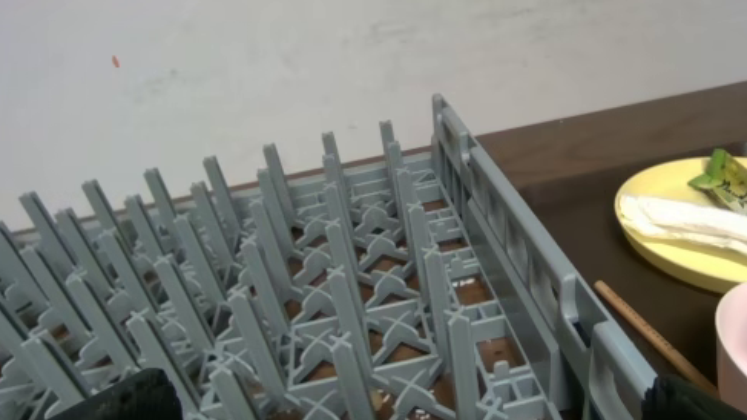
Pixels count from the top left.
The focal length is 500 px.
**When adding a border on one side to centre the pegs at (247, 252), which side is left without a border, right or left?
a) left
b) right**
b) right

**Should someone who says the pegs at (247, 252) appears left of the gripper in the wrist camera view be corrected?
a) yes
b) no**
b) no

